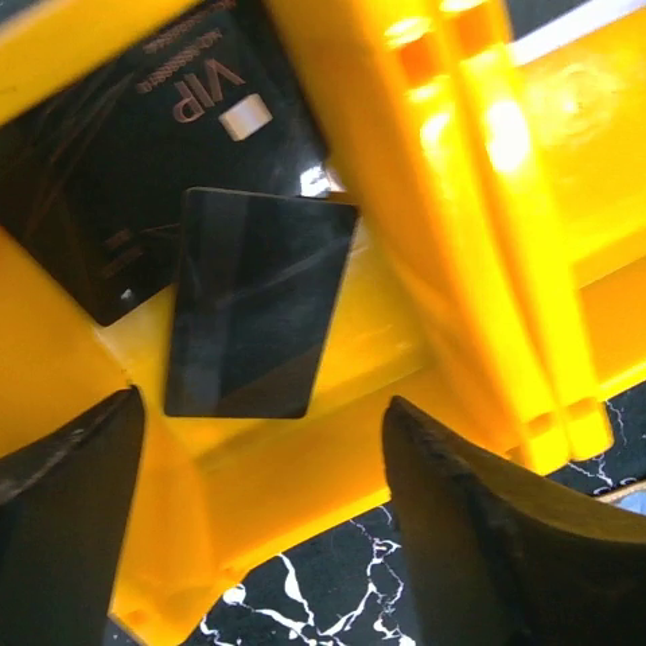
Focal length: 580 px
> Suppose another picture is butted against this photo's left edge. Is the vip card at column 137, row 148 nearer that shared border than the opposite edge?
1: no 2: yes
2
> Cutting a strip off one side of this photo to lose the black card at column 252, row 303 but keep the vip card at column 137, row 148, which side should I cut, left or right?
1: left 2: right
2
